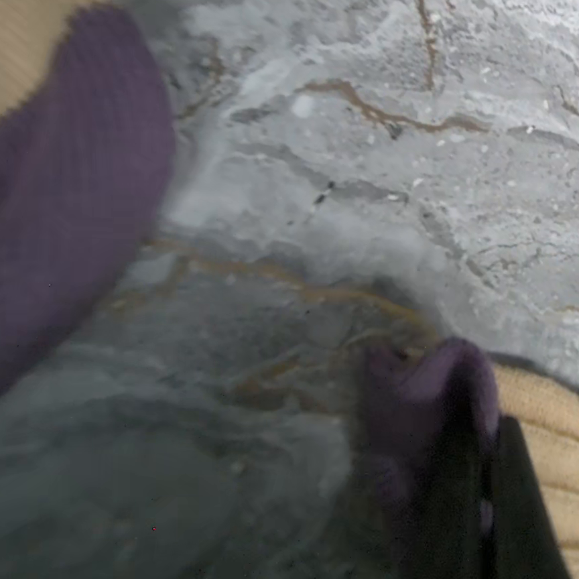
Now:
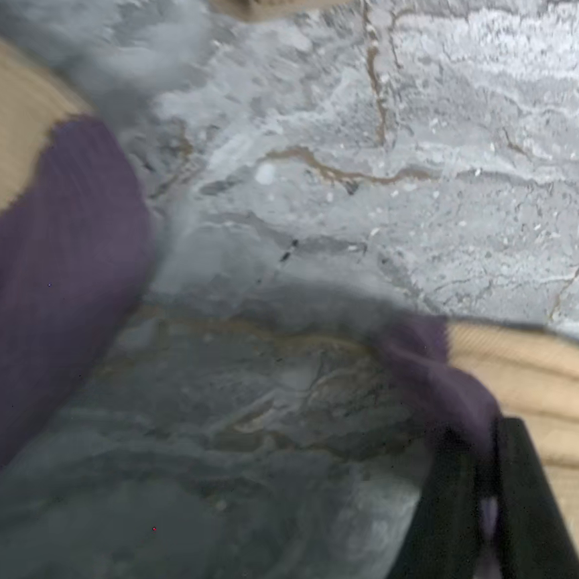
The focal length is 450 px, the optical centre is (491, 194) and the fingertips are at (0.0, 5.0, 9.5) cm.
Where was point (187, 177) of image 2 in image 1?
[217, 101]
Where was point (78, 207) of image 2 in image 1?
[98, 106]
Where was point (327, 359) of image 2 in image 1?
[360, 316]
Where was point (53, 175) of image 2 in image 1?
[72, 68]
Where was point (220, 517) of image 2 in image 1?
[235, 480]
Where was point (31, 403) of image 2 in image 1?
[28, 330]
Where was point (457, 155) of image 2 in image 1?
[508, 109]
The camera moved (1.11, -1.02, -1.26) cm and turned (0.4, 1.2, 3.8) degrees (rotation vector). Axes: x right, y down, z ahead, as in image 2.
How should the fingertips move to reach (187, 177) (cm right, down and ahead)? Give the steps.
In image 1: (217, 101)
Lens distortion: small
Corrected for the turn = (217, 101) rotated by (-0.4, -1.2, -3.8) degrees = (199, 122)
Shift in y = 122 − 177 = -55 px
Pixels from centre = 122 − 194 = -72 px
Depth = (focal length × move down − pixels from centre × move ahead) ÷ shift = (450 × (-1.02) − (-72) × (-1.26)) ÷ (-55) = (-459 − 90.72) ÷ (-55) = -549.72 ÷ (-55) = 10.0 cm
Right of the camera = (x − centre x) × depth ÷ focal length = (187 − 491) × 10.0 ÷ 450 = -6.8 cm
Down from the camera = (y − centre y) × depth ÷ focal length = (177 − 194) × 10.0 ÷ 450 = -0.4 cm
From the fingertips = (right, down, depth) − fingertips = (-6.8, -0.4, 10.0) − (0.0, 5.0, 9.5) = (-6.8, -5.4, 0.5) cm
If I closed now, would that point be between the fingertips? no
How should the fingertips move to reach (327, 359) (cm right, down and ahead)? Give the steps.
In image 1: (360, 316)
Lens distortion: small
Corrected for the turn = (360, 316) rotated by (-0.4, -1.2, -3.8) degrees = (358, 329)
Shift in x = 358 − 327 = 31 px
Pixels from centre = 358 − 491 = -133 px
Depth = (focal length × move right − pixels from centre × move ahead) ÷ shift = (450 × 1.11 − (-133) × (-1.26)) ÷ 31 = (499.5 − 167.58) ÷ 31 = 331.92 ÷ 31 = 10.7 cm
Right of the camera ≈ -3.9 cm
Down from the camera ≈ 3.7 cm
From the fingertips = (right, down, depth) − fingertips = (-3.9, 3.7, 10.7) − (0.0, 5.0, 9.5) = (-3.9, -1.3, 1.2) cm
If I closed now, would that point be between the fingertips? no
